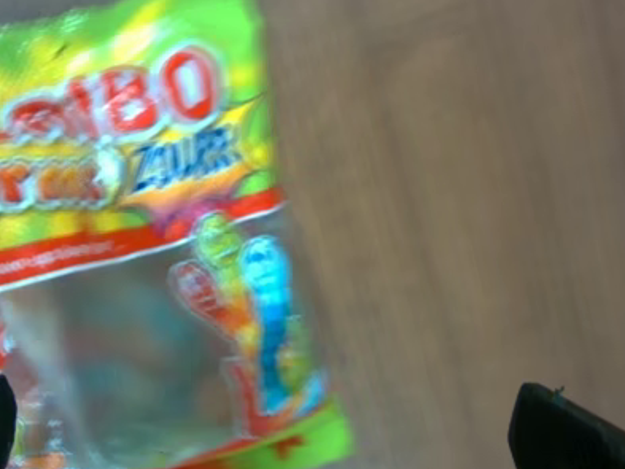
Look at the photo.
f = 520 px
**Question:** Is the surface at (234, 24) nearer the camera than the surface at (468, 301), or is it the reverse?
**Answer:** surface at (234, 24)

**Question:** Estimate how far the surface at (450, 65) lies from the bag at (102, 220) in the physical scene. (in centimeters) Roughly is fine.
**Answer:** 15

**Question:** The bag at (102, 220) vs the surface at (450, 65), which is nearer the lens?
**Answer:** bag at (102, 220)

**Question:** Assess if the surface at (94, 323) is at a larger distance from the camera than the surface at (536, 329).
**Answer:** No

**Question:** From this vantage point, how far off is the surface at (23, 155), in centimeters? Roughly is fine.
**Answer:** 15

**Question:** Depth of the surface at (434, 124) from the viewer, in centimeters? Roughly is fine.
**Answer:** 22

